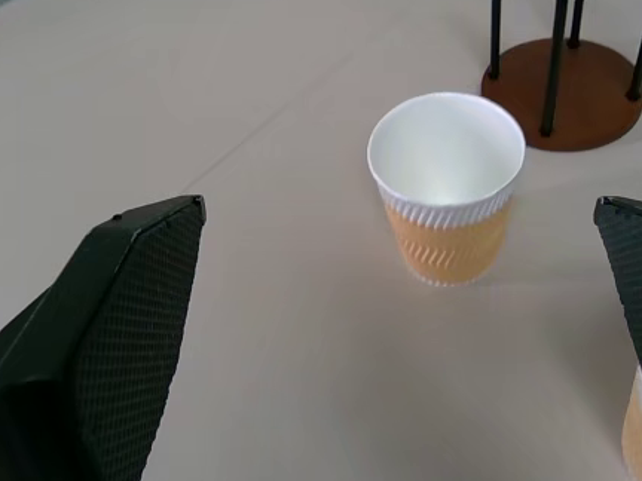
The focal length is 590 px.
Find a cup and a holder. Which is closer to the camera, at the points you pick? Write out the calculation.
Cup: at (446, 152), depth ≈ 30.7 cm
Holder: at (592, 101), depth ≈ 37.9 cm
Compare the depths: 30.7 < 37.9
Answer: cup
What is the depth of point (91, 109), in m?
0.487
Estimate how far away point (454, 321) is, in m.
0.308
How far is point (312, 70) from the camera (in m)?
0.465
